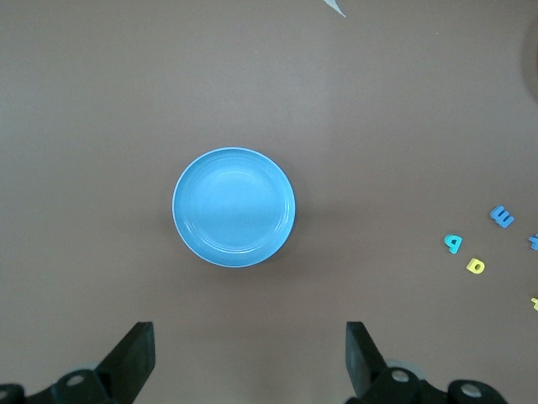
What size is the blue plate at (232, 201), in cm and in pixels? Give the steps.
Actual size: about 19.6 cm
Edge pixels: (172, 207), (294, 207)
Size in the image = 294 - 172 = 122 px
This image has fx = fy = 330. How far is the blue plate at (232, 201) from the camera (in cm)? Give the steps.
Depth = focal length * actual size / size in the image = 330 * 19.6 / 122 = 53.0 cm
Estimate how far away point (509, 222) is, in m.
0.559
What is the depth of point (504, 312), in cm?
59.7
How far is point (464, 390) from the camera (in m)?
0.095
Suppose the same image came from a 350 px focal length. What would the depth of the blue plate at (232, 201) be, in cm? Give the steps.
Depth = focal length * actual size / size in the image = 350 * 19.6 / 122 = 56.2 cm
